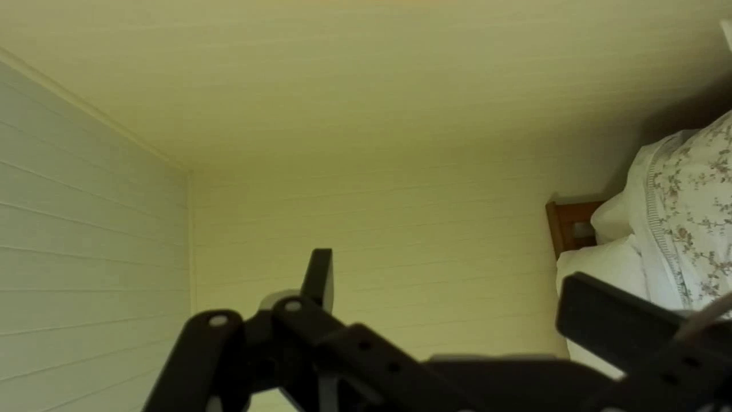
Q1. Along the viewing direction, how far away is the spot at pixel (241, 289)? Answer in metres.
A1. 1.690

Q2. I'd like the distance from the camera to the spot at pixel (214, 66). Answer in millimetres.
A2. 1011

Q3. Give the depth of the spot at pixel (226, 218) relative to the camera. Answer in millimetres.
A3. 1734

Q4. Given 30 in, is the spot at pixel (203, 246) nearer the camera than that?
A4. No

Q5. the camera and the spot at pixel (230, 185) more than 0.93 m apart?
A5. Yes

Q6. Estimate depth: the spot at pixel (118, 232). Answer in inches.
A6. 48.7

